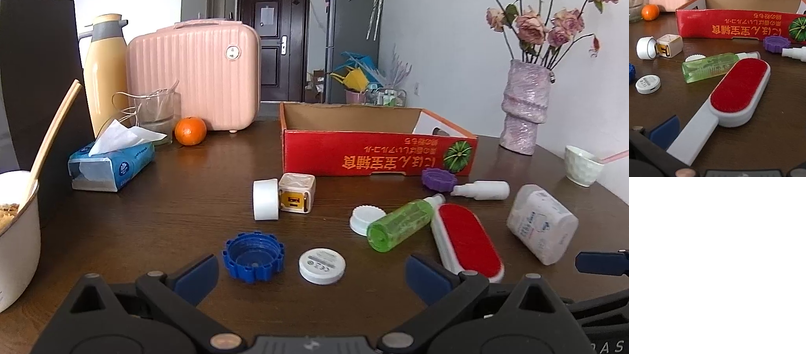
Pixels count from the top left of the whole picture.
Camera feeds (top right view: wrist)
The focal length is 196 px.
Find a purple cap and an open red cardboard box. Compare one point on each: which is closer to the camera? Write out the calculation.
Purple cap: at (774, 43), depth ≈ 37.5 cm
Open red cardboard box: at (747, 26), depth ≈ 41.8 cm
Compare the depths: 37.5 < 41.8
Answer: purple cap
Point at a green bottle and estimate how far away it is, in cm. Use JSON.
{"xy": [712, 66], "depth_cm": 29.4}
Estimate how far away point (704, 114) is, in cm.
20.8
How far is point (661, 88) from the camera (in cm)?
27.8
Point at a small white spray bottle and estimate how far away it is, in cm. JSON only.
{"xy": [800, 53], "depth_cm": 34.6}
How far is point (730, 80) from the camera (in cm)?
25.4
